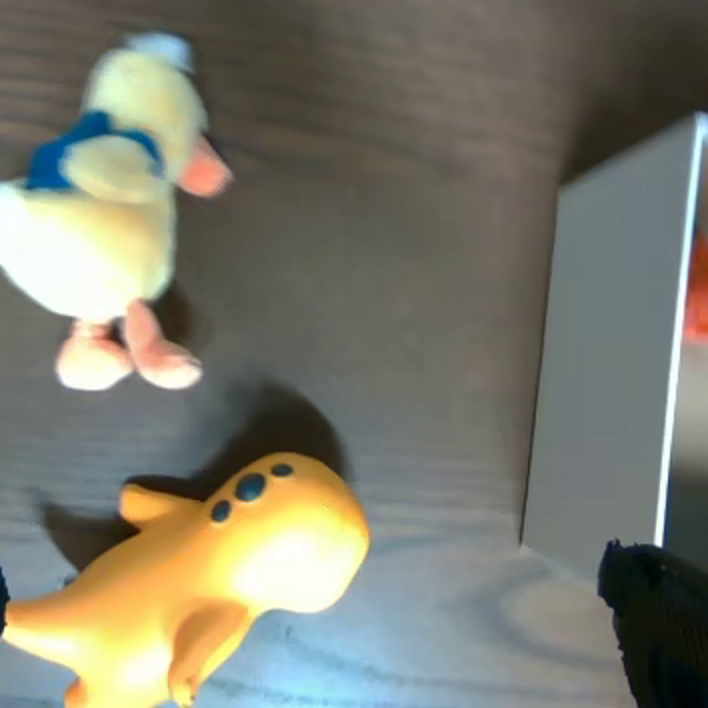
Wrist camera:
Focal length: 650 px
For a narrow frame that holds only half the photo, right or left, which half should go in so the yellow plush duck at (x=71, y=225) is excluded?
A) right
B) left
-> A) right
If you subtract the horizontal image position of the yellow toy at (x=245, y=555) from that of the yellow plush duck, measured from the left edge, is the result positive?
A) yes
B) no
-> B) no
